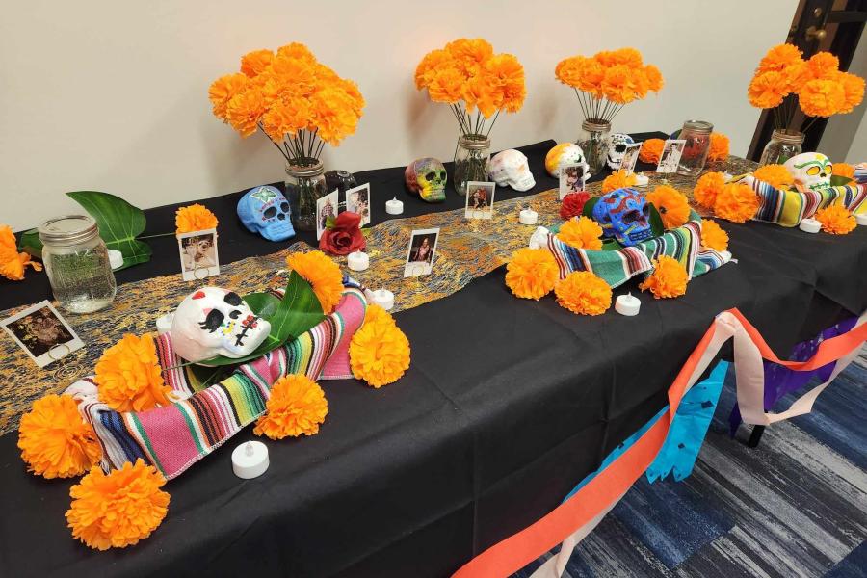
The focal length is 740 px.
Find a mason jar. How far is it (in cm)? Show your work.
Location: (77, 264)
Edge pixels: (61, 217), (93, 310)
Apparent span = sqrt((93 - 61)^2 + (310 - 217)^2) = 98 px
Actual span: about 13.8 cm
Depth = focal length * actual span / apparent span = 740 * 13.8 / 98 = 104.2 cm
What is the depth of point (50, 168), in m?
1.241
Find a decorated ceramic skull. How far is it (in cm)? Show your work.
Location: (216, 326)
Edge pixels: (171, 326), (270, 327)
Apparent span = sqrt((270 - 171)^2 + (327 - 326)^2) = 99 px
Actual span: about 11.3 cm
Depth = focal length * actual span / apparent span = 740 * 11.3 / 99 = 84.5 cm
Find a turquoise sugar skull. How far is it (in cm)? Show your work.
Location: (623, 217)
Edge pixels: (602, 196), (648, 238)
Apparent span = sqrt((648 - 602)^2 + (238 - 196)^2) = 62 px
Actual span: about 10.8 cm
Depth = focal length * actual span / apparent span = 740 * 10.8 / 62 = 128.9 cm
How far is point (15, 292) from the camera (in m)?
1.101
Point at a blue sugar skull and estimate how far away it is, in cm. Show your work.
Location: (266, 213)
Edge pixels: (246, 193), (293, 236)
Apparent span = sqrt((293 - 246)^2 + (236 - 193)^2) = 64 px
Actual span: about 11.1 cm
Depth = focal length * actual span / apparent span = 740 * 11.1 / 64 = 128.3 cm
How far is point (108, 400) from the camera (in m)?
0.812
